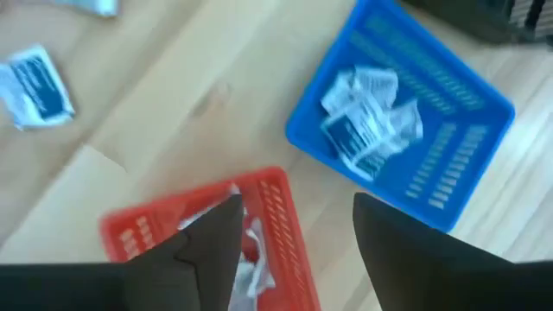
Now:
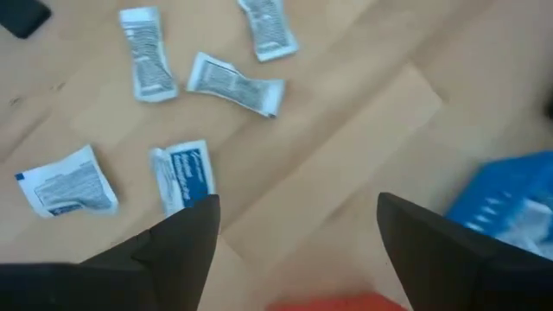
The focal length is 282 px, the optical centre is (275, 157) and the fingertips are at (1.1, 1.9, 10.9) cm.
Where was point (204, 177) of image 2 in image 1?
[54, 85]
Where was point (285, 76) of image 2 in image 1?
out of view
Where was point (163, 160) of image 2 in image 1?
[6, 73]
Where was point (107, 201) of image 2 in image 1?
out of view
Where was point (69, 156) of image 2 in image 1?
out of view
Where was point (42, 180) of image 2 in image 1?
out of view
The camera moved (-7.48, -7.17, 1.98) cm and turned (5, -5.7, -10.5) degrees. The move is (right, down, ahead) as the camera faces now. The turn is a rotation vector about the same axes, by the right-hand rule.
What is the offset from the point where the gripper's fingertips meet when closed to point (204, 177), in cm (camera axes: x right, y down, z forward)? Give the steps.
Match in image 1: (54, 85)
Lens distortion: small
Without the rotation = (54, 85) rotated by (-5, 5.7, 10.5) degrees = (113, 81)
Shift in y = 81 - 177 = -96 px
Pixels from centre = 81 - 157 = -76 px
Depth = (focal length * move down - pixels from centre * move ahead) / shift = (282 * (-7.17) - (-76) * 1.98) / (-96) = (-2021.94 - (-150.48)) / (-96) = -1871.46 / (-96) = 19.5 cm
Right of the camera = (x - centre x) * depth / focal length = (204 - 275) * 19.5 / 282 = -4.9 cm
Down from the camera = (y - centre y) * depth / focal length = (177 - 157) * 19.5 / 282 = 1.4 cm
Offset = (right, down, depth) - fingertips = (-4.9, 1.4, 19.5) - (1.1, 1.9, 10.9) = (-6.0, -0.5, 8.6) cm
Is that point where the fingertips would close? no
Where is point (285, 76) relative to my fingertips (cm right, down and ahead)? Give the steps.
Match in image 1: out of view, so can't triangulate
Depth by eye ~ 19.8 cm
Right of the camera = (x - centre x) * depth / focal length = (285 - 275) * 19.8 / 282 = 0.7 cm
Down from the camera = (y - centre y) * depth / focal length = (76 - 157) * 19.8 / 282 = -5.7 cm
Offset = (right, down, depth) - fingertips = (0.7, -5.7, 19.8) - (1.1, 1.9, 10.9) = (-0.4, -7.6, 8.9) cm
Is that point where the fingertips would close? no
